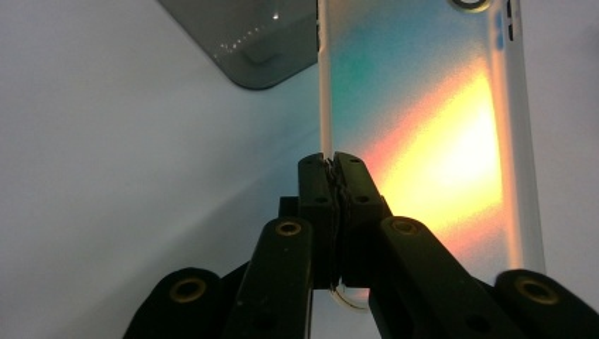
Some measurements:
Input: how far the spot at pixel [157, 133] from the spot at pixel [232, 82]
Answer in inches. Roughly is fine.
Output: 2
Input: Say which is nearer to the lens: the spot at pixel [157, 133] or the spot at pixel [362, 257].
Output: spot at pixel [362, 257]
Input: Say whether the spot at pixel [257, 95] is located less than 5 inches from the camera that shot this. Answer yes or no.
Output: No
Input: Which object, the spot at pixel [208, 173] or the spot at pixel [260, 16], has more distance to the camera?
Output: spot at pixel [260, 16]
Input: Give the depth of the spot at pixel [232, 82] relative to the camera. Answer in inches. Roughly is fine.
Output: 8
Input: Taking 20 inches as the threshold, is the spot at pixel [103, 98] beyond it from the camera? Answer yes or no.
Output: No
